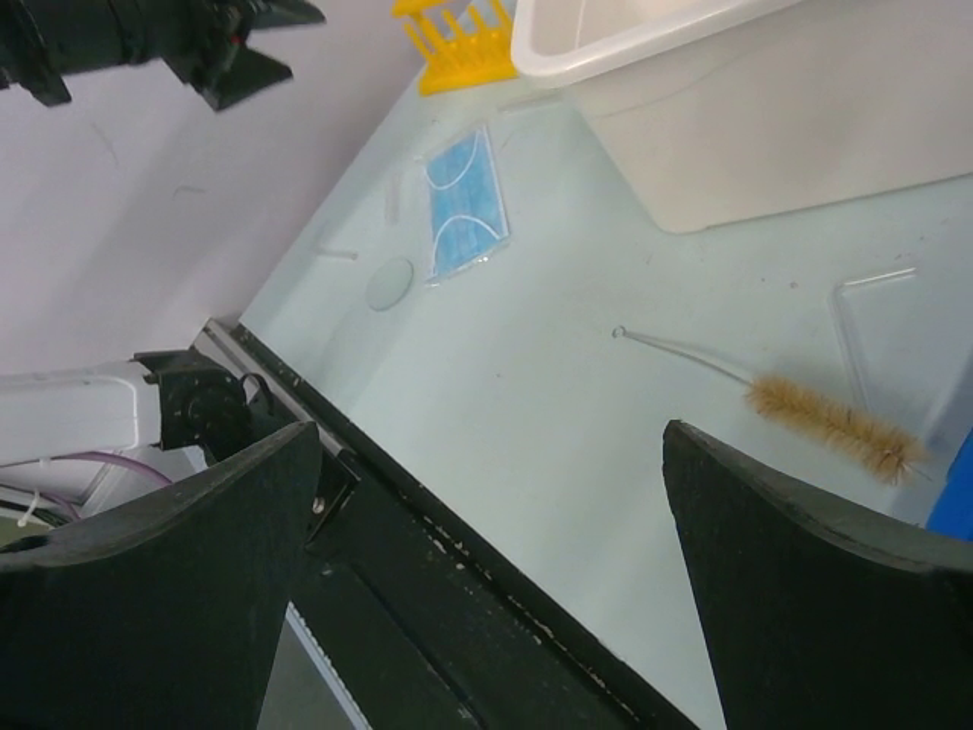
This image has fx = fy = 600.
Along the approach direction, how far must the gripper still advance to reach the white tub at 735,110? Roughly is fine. Approx. 23 centimetres
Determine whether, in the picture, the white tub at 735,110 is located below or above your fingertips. Above
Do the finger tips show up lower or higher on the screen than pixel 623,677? Higher
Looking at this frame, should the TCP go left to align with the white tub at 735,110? Nope
